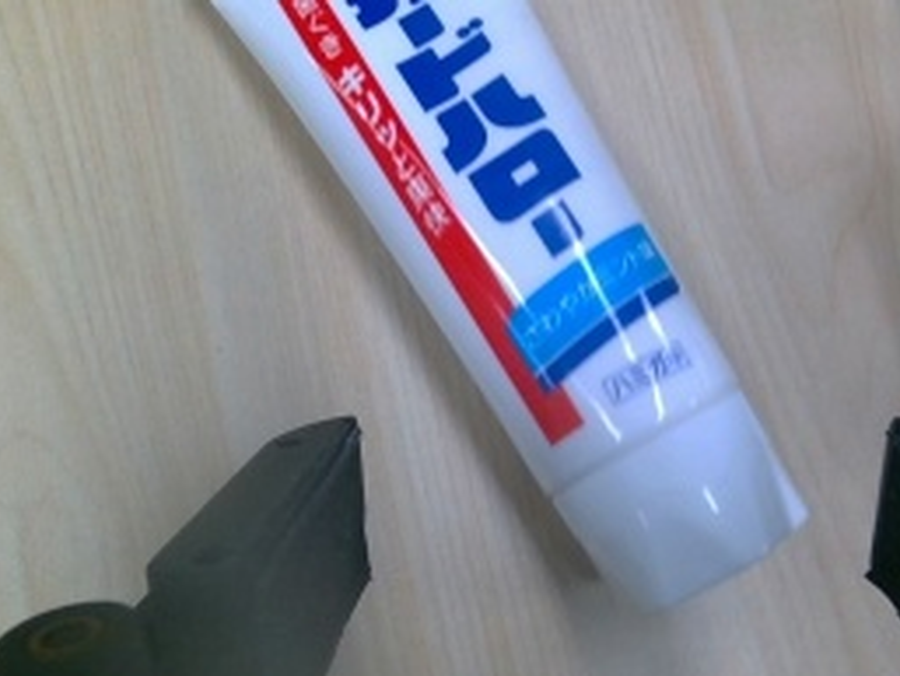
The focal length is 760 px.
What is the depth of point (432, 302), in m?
0.136
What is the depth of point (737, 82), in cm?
17.4
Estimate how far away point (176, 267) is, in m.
0.151
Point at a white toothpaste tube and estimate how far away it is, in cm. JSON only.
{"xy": [425, 89], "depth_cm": 13.1}
